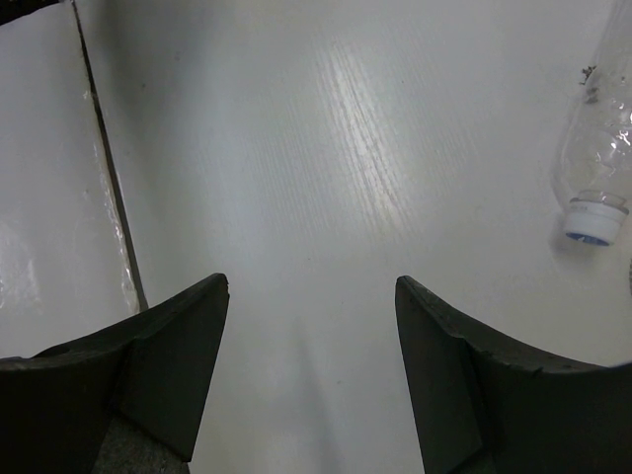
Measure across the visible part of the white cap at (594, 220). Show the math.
Real size ≈ 2.7 cm
Edge pixels: (589, 243), (599, 203)
Size in pixels = sqrt((599 - 589)^2 + (243 - 203)^2) = 41 px
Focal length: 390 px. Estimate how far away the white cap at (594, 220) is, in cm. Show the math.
Distance = focal length * real size / size in pixels = 390 * 2.7 / 41 = 25.7 cm
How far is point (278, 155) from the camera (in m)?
0.318
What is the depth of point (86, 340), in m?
0.084
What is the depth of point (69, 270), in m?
0.335
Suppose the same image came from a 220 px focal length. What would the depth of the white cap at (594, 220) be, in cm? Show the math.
Distance = focal length * real size / size in pixels = 220 * 2.7 / 41 = 14.5 cm
